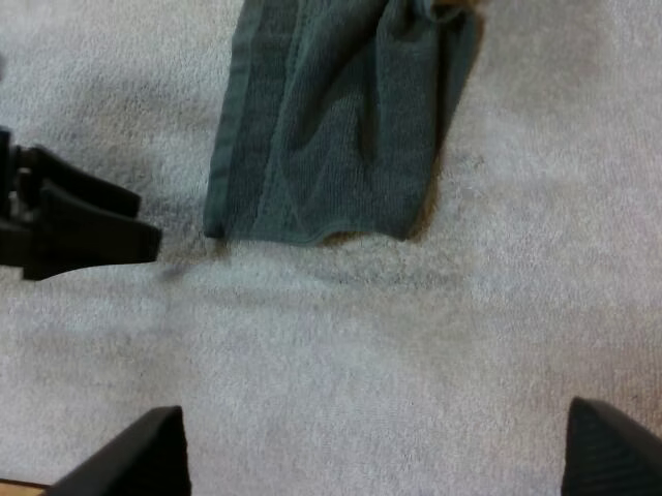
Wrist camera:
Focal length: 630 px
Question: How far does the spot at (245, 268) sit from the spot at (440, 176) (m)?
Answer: 0.149

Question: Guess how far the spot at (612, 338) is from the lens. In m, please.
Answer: 0.356

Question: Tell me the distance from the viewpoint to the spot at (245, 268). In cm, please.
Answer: 44.4

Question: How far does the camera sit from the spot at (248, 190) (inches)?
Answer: 17.7

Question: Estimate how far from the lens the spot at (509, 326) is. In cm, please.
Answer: 37.6

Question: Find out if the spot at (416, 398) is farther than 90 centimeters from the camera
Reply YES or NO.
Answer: NO

